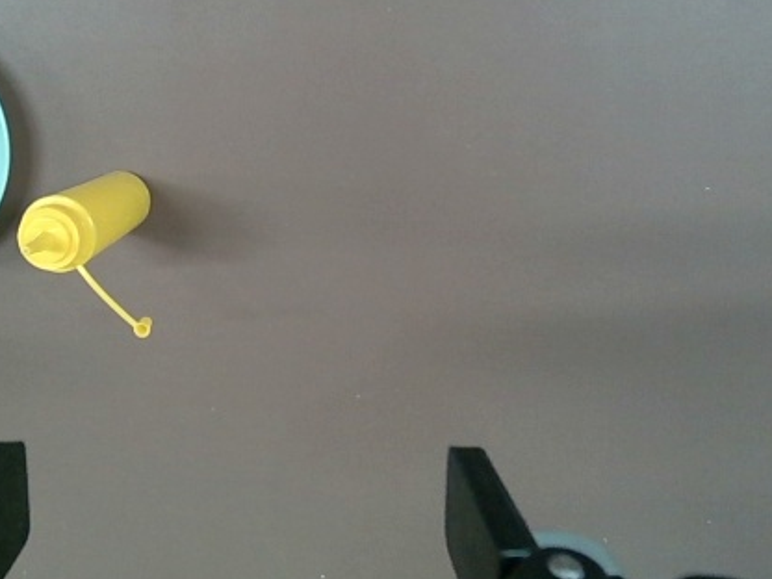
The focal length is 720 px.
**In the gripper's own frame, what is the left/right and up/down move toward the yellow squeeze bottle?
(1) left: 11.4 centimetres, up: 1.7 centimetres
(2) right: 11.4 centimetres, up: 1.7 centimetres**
(1) left: 11.4 centimetres, up: 1.7 centimetres

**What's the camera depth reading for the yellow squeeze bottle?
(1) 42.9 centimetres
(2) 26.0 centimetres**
(1) 42.9 centimetres

